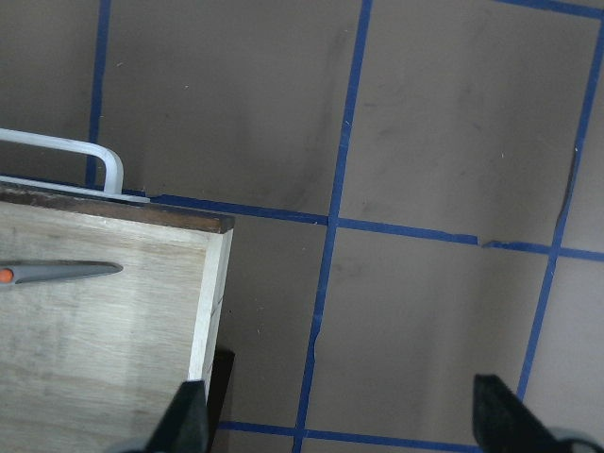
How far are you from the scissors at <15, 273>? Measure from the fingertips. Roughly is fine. 11 in.
